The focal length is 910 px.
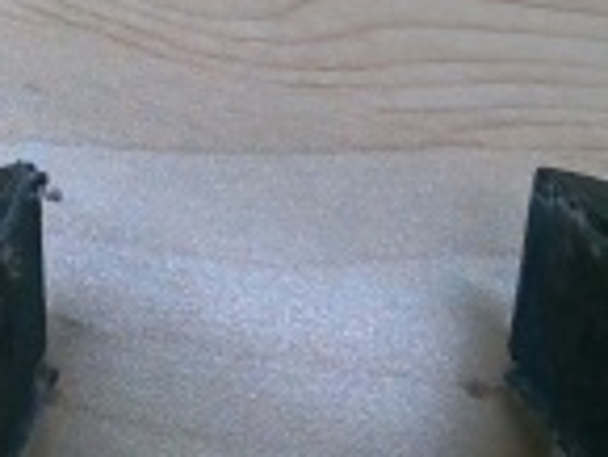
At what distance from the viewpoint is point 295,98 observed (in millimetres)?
126

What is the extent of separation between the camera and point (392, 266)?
0.378 ft

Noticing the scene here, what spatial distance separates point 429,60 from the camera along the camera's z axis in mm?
131

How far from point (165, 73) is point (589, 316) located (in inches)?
2.65

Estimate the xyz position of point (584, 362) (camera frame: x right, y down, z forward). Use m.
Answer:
(0.025, 0.012, 0.085)

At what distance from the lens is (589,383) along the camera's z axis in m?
0.09

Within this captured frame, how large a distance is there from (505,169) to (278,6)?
0.131ft

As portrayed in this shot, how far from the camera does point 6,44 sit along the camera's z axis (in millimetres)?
125

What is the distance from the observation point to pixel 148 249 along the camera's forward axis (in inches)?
4.43

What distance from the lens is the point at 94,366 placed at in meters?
0.10

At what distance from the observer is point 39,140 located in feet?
0.39

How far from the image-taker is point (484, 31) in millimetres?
134

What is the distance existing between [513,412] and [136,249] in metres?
0.05

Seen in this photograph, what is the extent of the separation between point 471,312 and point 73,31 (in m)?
0.07

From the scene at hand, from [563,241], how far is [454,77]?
4.7 cm

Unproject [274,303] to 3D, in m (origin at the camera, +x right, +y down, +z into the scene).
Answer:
(-0.004, 0.009, 0.111)

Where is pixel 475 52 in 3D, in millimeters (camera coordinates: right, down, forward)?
(24, -25, 132)
